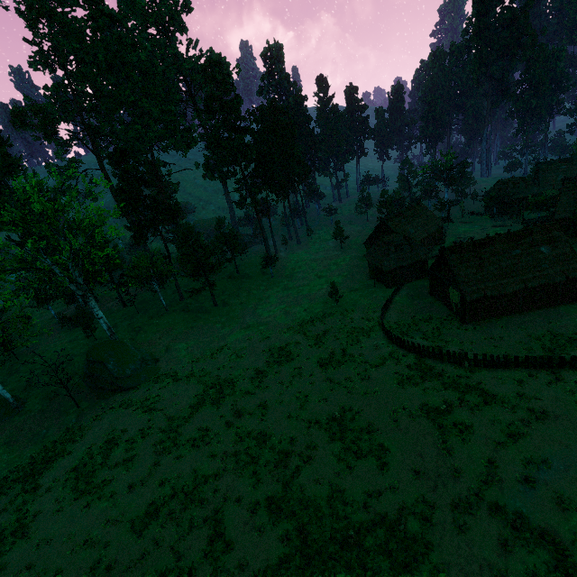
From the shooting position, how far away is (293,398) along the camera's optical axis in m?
26.0

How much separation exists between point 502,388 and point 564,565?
9.71 meters

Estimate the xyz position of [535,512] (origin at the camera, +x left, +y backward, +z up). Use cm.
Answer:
(-1207, -1412, -1097)

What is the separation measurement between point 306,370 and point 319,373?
5.22 feet

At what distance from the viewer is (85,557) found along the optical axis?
17.3 meters

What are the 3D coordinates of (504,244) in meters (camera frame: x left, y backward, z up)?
(-23.88, -31.91, 4.84)

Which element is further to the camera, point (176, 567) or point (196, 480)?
point (196, 480)

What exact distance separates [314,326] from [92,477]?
83.8 ft

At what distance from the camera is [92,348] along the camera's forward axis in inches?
1361

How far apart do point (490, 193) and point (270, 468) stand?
210ft

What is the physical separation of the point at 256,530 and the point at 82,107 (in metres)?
71.2

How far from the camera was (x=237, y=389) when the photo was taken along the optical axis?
28906 millimetres

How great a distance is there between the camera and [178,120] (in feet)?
187

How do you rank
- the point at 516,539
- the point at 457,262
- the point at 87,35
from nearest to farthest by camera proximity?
the point at 516,539, the point at 457,262, the point at 87,35

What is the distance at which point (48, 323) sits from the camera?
5531 cm

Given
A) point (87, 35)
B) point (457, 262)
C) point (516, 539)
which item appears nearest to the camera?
point (516, 539)

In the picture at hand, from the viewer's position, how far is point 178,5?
55.1m

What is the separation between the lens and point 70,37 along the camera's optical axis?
47.2 metres

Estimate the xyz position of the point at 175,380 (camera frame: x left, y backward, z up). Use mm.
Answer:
(12807, -32656, -10358)

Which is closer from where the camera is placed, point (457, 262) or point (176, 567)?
point (176, 567)

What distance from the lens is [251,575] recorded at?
1484 centimetres

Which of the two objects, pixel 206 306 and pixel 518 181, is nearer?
pixel 206 306

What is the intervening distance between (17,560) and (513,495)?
2953cm
